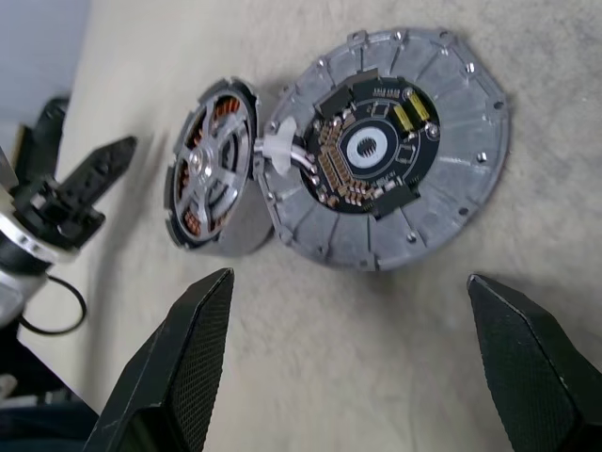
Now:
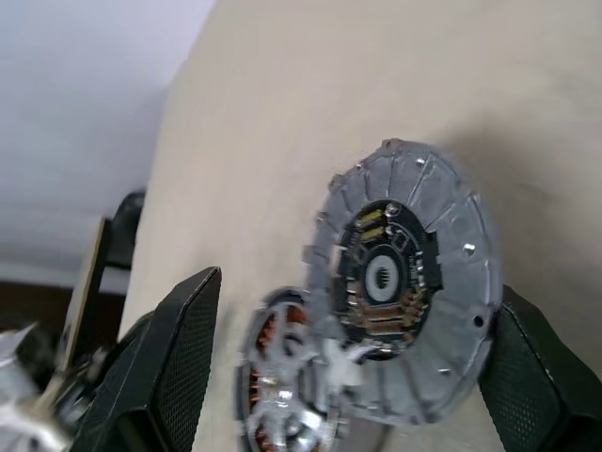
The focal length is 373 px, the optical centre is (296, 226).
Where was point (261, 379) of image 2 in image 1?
[189, 160]
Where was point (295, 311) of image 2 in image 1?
[227, 98]
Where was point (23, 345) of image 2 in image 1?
out of view
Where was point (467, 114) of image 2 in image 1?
out of view
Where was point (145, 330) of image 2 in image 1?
on the gripper
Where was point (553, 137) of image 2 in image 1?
out of view
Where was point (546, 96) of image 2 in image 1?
out of view
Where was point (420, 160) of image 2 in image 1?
moved
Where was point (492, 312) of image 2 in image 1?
on the gripper
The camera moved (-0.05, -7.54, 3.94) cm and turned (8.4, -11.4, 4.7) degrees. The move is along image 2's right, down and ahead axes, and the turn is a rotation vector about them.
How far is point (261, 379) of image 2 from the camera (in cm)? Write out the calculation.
In image 1: (189, 160)
Lens distortion: small
With the camera's turn undone = (189, 160) rotated by (-8.4, 11.4, -4.7) degrees = (264, 222)
Parallax in y = 222 - 379 = -157 px
Pixels from centre = 222 - 226 = -4 px
Depth = (focal length · move down - pixels from centre · move ahead) / parallax = (373 · (-7.54) - (-4) · 3.94) / (-157) = (-2812.42 - (-15.76)) / (-157) = -2796.66 / (-157) = 17.8 cm
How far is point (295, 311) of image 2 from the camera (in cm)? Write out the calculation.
In image 1: (227, 98)
Lens distortion: small
With the camera's turn undone = (227, 98) rotated by (-8.4, 11.4, -4.7) degrees = (296, 161)
Parallax in y = 161 - 311 = -150 px
Pixels from centre = 161 - 226 = -65 px
Depth = (focal length · move down - pixels from centre · move ahead) / parallax = (373 · (-7.54) - (-65) · 3.94) / (-150) = (-2812.42 - (-256.1)) / (-150) = -2556.32 / (-150) = 17.0 cm
